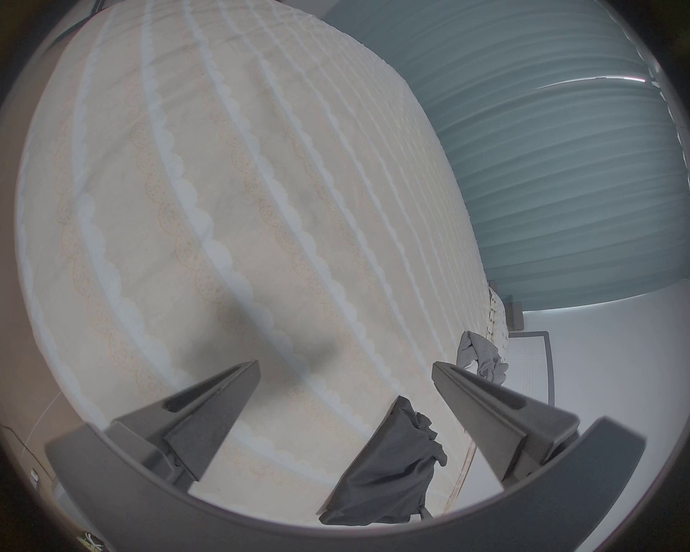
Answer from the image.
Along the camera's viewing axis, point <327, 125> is 0.22 metres out.
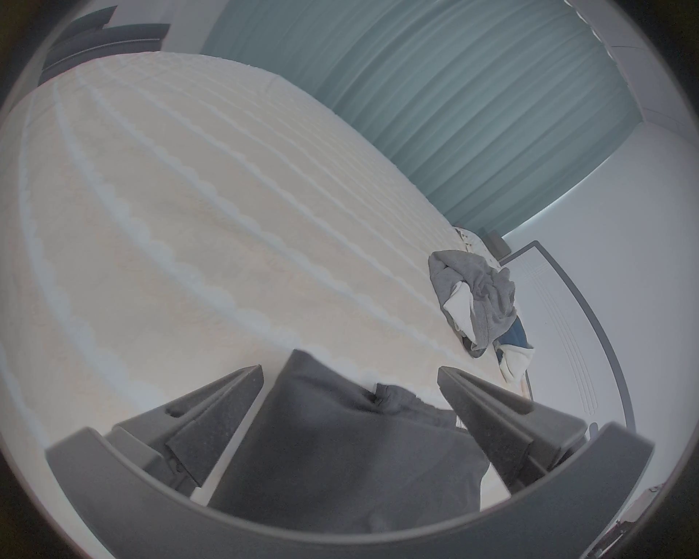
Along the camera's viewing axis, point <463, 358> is 0.31 metres out.
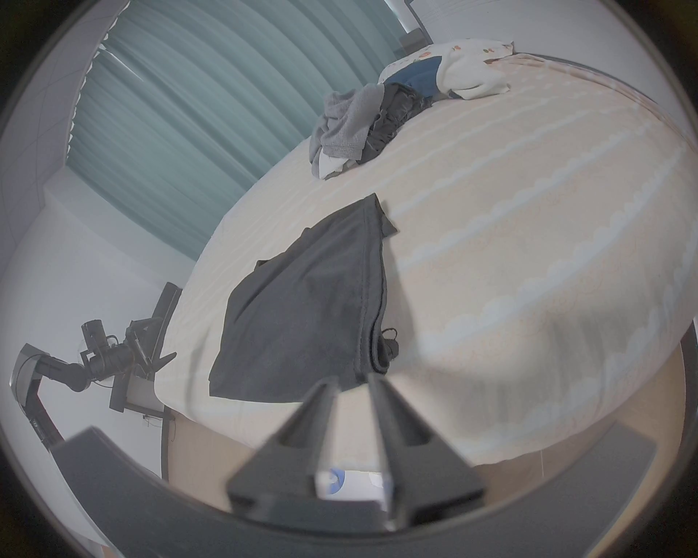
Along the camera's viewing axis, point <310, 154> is 0.44 metres out.
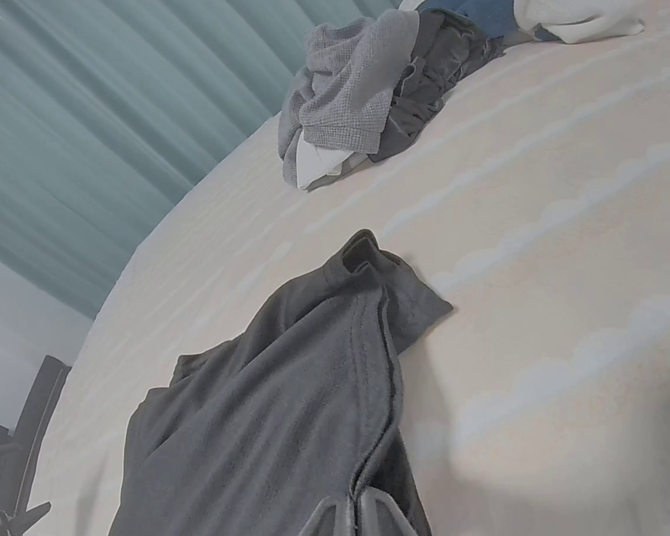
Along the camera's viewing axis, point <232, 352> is 0.21 metres out.
